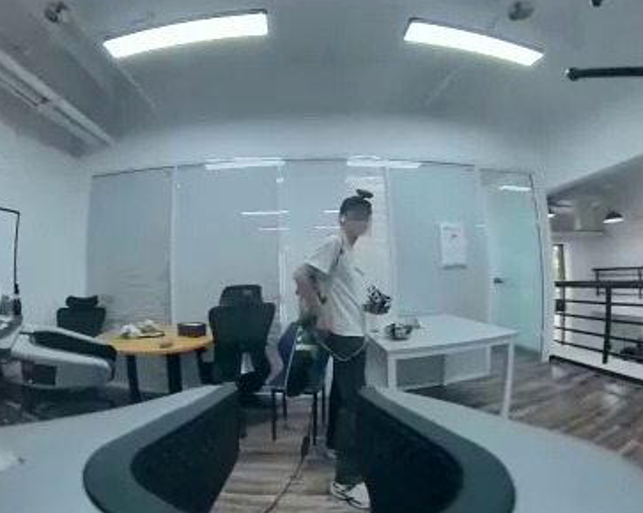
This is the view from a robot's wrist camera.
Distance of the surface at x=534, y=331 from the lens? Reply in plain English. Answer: It's 2.67 m away.
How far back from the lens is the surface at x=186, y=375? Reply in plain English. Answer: 2.27 m from the camera.
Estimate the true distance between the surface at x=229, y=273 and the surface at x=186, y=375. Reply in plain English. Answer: Around 1.10 m, point to point.
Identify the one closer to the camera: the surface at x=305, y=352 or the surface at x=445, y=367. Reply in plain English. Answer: The surface at x=305, y=352, by the look of it.
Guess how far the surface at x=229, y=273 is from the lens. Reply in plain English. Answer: Depth: 2.41 m.
